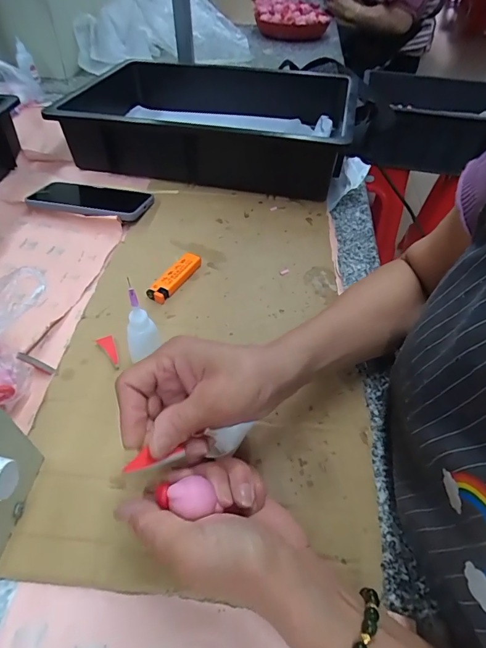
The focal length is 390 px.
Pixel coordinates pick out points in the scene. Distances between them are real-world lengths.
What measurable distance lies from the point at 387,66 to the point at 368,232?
1.50 metres

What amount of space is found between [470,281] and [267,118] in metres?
0.68

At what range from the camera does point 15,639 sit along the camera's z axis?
24.7 centimetres

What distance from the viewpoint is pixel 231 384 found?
25.0cm

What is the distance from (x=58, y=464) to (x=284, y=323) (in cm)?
25.5

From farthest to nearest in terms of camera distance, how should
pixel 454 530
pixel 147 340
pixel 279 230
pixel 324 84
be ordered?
1. pixel 324 84
2. pixel 279 230
3. pixel 147 340
4. pixel 454 530

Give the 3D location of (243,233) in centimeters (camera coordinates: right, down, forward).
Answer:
(0.1, -12.6, 54.5)

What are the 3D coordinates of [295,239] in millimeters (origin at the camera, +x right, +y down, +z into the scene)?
(72, -116, 537)

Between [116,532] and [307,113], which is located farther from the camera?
[307,113]

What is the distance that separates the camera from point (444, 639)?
9.83 inches

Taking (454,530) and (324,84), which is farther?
(324,84)

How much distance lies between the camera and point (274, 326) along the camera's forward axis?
430mm

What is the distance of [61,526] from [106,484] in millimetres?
39

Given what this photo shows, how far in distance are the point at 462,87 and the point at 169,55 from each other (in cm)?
108.0

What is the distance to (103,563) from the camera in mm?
268

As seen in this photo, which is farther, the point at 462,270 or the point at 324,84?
the point at 324,84

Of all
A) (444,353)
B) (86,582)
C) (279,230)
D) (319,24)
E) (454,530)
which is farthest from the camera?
(319,24)

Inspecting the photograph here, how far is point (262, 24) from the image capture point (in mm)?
1349

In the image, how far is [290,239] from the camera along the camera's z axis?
0.53 meters

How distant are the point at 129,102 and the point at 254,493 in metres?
0.78

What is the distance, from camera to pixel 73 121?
1.855ft

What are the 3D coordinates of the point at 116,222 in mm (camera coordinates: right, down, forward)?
(-171, -138, 530)

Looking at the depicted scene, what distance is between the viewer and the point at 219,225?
55.1cm
